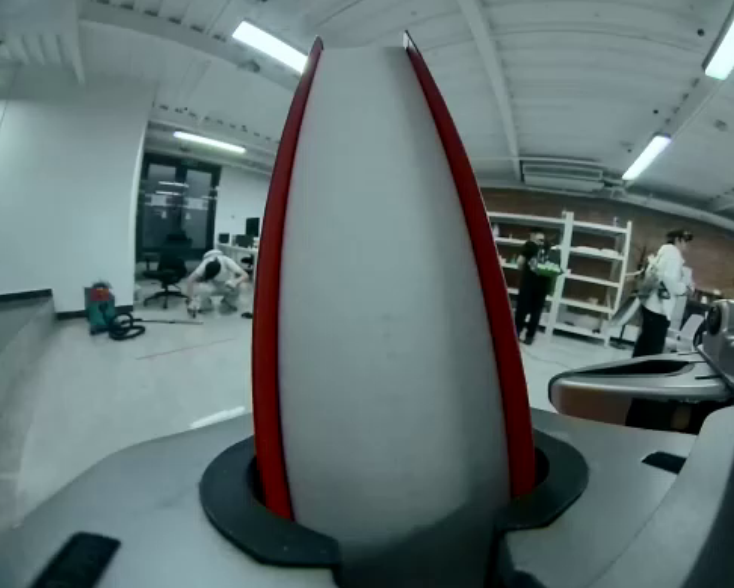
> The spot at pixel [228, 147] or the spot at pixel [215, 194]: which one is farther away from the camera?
spot at pixel [215, 194]
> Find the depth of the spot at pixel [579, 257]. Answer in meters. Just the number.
2.87
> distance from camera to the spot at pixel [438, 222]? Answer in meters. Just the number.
0.07
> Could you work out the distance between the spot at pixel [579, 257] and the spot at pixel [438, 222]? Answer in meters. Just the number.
4.53
